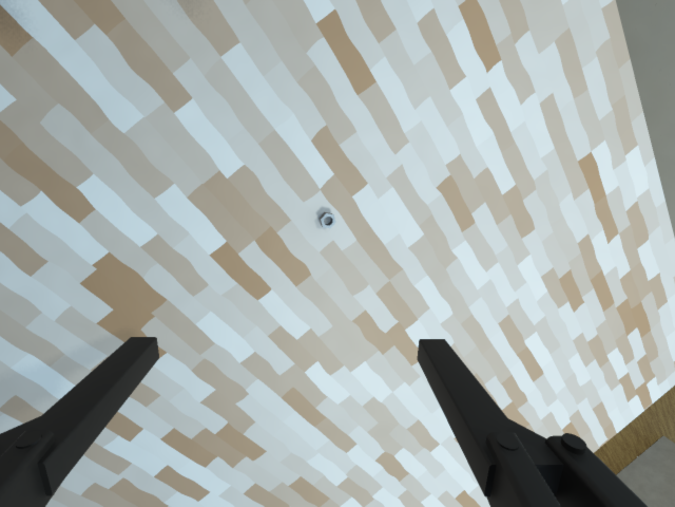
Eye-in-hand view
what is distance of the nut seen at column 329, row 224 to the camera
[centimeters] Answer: Around 30.8 centimeters.
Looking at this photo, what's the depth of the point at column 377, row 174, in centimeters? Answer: Around 31.2 centimeters.
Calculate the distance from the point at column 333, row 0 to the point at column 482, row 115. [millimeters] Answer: Around 166 millimeters.
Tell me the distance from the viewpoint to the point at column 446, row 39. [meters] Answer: Around 0.294 meters.
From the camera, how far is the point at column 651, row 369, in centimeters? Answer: Around 53.6 centimeters.
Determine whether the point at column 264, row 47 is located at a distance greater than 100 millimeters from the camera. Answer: Yes.
